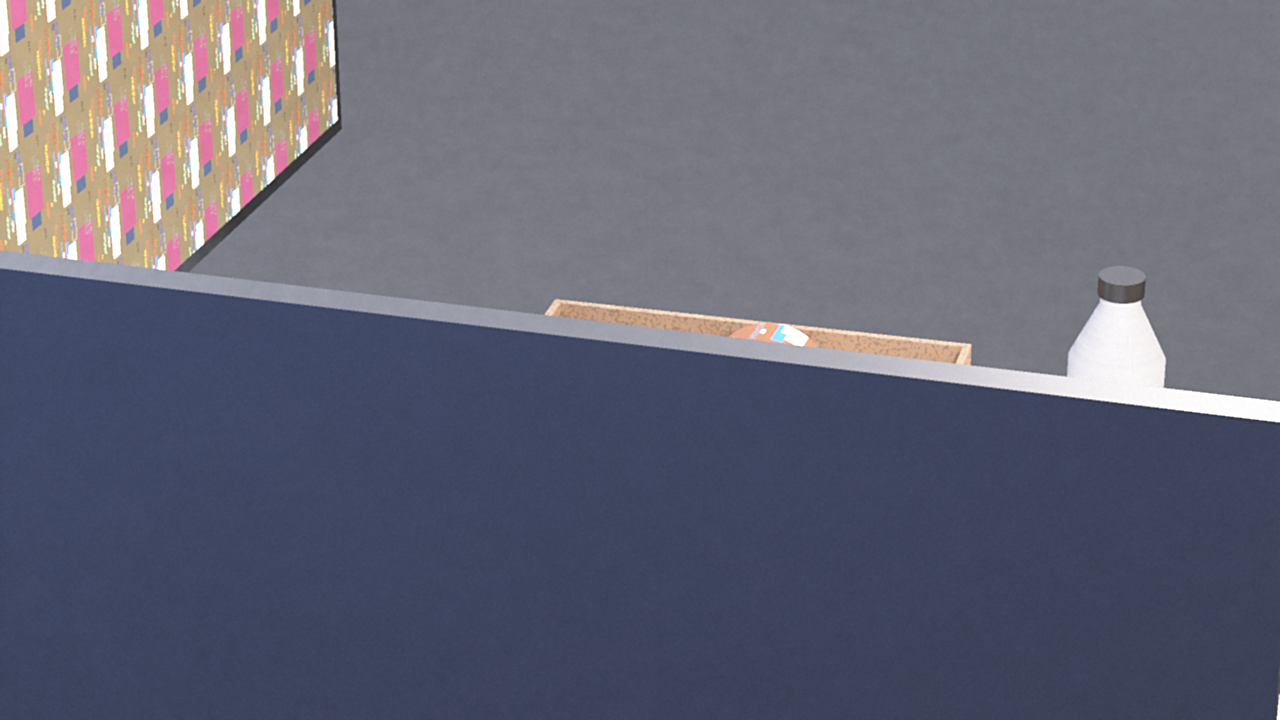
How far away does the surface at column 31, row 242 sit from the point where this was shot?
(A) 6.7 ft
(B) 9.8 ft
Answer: A
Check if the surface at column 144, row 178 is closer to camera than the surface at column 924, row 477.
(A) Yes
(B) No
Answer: B
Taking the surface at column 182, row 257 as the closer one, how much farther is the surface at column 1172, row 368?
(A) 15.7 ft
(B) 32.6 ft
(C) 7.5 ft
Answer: C
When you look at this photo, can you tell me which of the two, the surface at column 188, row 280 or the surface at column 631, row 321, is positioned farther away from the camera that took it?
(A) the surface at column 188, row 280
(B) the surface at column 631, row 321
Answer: B
